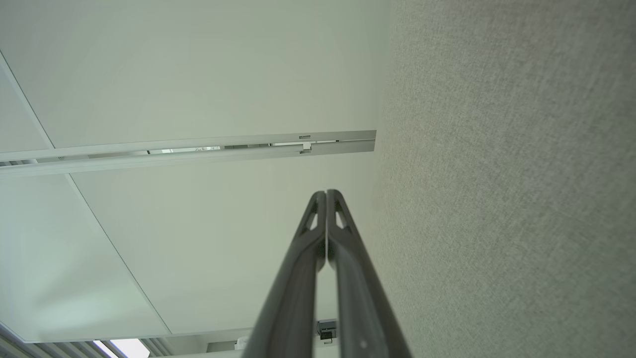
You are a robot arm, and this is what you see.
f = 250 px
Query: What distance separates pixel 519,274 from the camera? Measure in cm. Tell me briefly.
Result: Along the camera's viewing axis, pixel 519,274 is 14.1 cm out.
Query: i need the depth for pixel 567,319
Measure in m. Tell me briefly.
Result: Looking through the camera, pixel 567,319 is about 0.115 m away.
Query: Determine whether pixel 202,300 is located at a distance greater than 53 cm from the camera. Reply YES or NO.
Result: YES.
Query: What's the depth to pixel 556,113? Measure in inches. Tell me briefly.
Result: Along the camera's viewing axis, pixel 556,113 is 4.5 in out.
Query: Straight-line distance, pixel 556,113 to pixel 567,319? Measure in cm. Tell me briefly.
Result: Between pixel 556,113 and pixel 567,319, the distance is 10.3 cm.
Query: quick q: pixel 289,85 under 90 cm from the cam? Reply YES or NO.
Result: YES.
